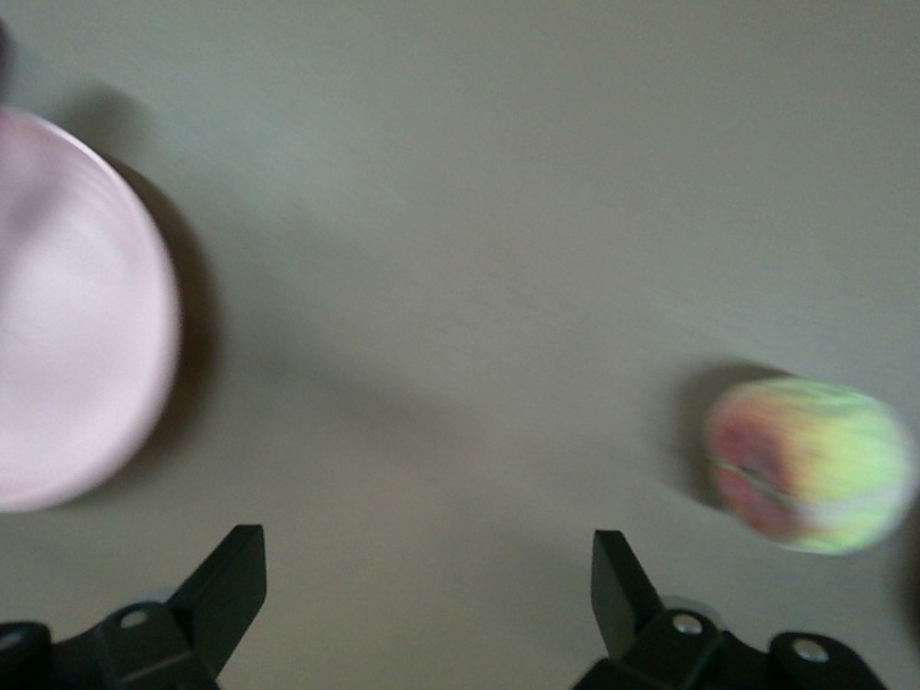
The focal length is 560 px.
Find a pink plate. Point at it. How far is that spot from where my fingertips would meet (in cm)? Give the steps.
Where the fingertips would meet: pixel (429, 561), depth ≈ 16.4 cm
Pink plate: pixel (88, 283), depth ≈ 28.7 cm
Ahead = object depth − fingertip depth = 28.7 − 16.4 = 12.3 cm
Right of the fingertips ≈ -18.5 cm
Down from the fingertips ≈ -9.7 cm
Straight-line distance = √(ahead² + right² + down²) = √(12.3² + (-18.5)² + (-9.7)²) = 24.2 cm
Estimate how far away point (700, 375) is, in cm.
28.0
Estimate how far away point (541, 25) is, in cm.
27.4
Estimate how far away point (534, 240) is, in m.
0.281
